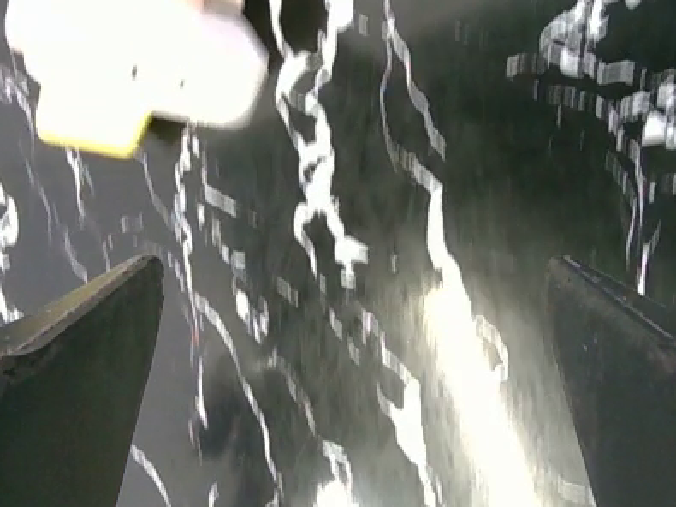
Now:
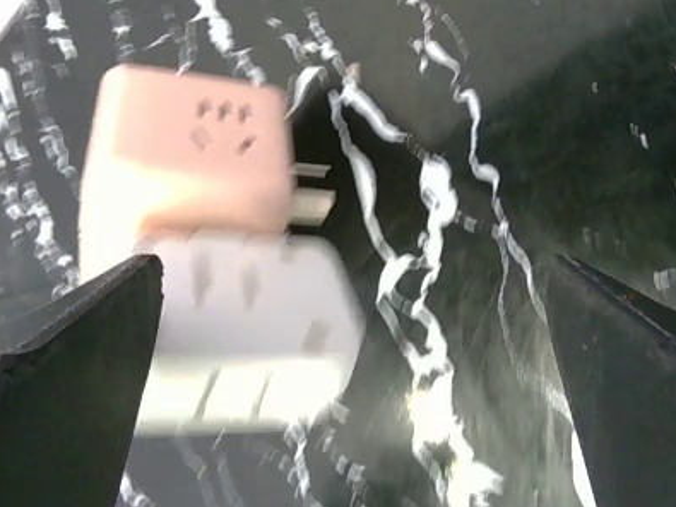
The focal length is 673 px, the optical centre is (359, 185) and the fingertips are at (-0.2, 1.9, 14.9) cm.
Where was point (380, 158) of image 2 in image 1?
out of view
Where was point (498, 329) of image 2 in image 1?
[377, 115]
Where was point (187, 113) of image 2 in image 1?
out of view
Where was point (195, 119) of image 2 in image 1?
out of view
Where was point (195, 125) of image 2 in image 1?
out of view
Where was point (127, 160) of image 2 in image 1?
out of view
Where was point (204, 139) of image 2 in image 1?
out of view
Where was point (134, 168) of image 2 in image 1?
out of view
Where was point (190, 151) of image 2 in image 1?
out of view
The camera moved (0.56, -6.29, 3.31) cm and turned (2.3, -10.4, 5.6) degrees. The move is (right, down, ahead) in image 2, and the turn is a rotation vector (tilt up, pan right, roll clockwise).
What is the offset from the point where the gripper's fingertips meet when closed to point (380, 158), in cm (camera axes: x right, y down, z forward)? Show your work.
Same point in image 1: out of view, so can't triangulate
Depth by eye: about 22.6 cm
Right of the camera = (x - centre x) * depth / focal length = (380 - 359) * 22.6 / 673 = 0.7 cm
Down from the camera = (y - centre y) * depth / focal length = (158 - 185) * 22.6 / 673 = -0.9 cm
From the fingertips = (right, down, depth) - fingertips = (0.7, -0.9, 22.6) - (-0.2, 1.9, 14.9) = (0.9, -2.8, 7.7) cm
Would closing now pinch that exact spot? no
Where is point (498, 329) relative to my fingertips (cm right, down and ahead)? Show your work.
Same point in image 1: (377, 115)
Lens distortion: small
Corrected for the turn = (377, 115) rotated by (-2.3, 10.4, -5.6) degrees = (495, 134)
Shift in y = 134 - 329 = -195 px
Pixels from centre = 134 - 185 = -51 px
Depth = (focal length * move down - pixels from centre * move ahead) / shift = (673 * (-6.29) - (-51) * 3.31) / (-195) = (-4233.17 - (-168.81)) / (-195) = -4064.36 / (-195) = 20.8 cm
Right of the camera = (x - centre x) * depth / focal length = (498 - 359) * 20.8 / 673 = 4.3 cm
Down from the camera = (y - centre y) * depth / focal length = (329 - 185) * 20.8 / 673 = 4.5 cm
From the fingertips = (right, down, depth) - fingertips = (4.3, 4.5, 20.8) - (-0.2, 1.9, 14.9) = (4.5, 2.6, 5.9) cm
Would closing now pinch that exact spot? no
